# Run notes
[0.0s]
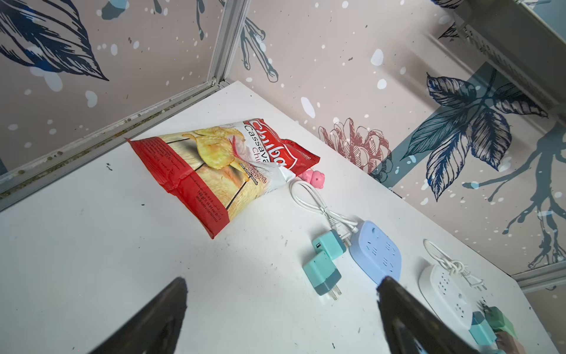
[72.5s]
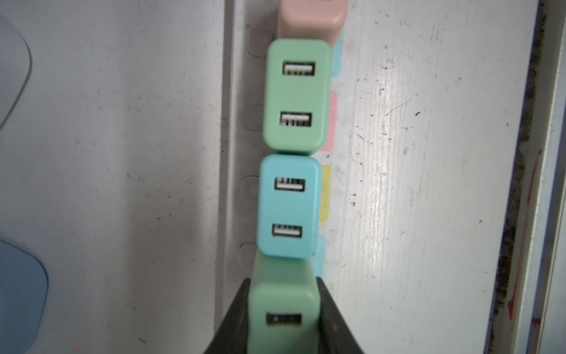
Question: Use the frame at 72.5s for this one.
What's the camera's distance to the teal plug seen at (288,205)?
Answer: approx. 3.2 inches

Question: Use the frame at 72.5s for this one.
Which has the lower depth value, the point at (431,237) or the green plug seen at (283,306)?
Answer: the green plug seen at (283,306)

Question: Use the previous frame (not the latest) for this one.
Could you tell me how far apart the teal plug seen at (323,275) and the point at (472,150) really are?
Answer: approx. 22.0 inches

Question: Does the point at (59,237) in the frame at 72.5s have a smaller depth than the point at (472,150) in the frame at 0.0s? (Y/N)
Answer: Y

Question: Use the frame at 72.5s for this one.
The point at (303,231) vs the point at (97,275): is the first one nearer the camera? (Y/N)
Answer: Y

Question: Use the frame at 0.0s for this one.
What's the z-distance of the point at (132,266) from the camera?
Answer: approx. 8.4 inches

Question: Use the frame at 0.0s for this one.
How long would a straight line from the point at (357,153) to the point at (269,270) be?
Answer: approx. 18.4 inches

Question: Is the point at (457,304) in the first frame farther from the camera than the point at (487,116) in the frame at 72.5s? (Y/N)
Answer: Y

